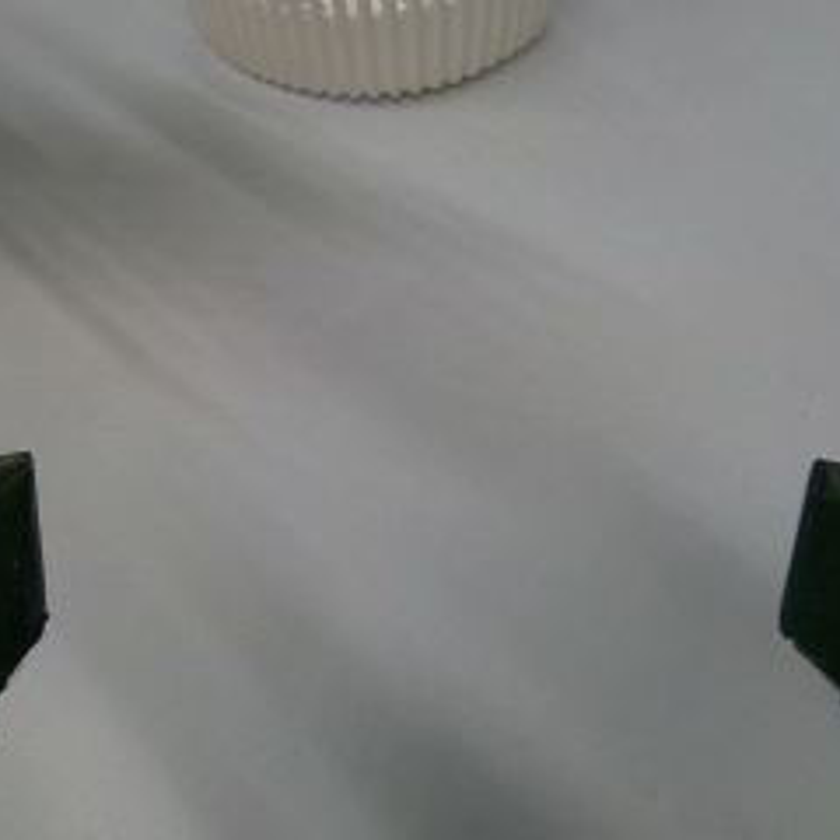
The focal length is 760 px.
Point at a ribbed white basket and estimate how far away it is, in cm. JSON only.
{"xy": [337, 47], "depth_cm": 24.4}
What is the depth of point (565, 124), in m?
0.244
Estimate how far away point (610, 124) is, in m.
0.241
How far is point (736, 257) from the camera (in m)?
0.202
